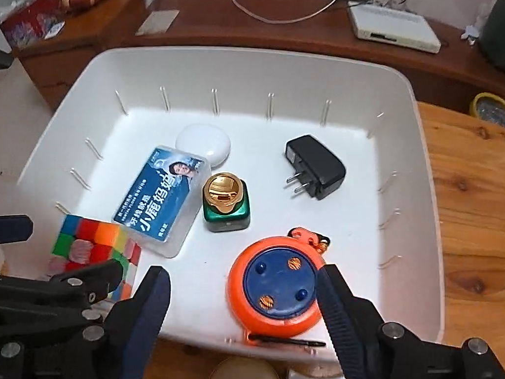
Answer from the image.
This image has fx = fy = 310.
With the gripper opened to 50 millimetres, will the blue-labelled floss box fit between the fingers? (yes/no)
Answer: no
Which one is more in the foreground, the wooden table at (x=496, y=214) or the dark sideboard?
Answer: wooden table
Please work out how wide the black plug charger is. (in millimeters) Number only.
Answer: 41
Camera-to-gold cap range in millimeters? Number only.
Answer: 232
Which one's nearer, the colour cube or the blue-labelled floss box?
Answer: colour cube
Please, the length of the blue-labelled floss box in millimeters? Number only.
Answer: 90
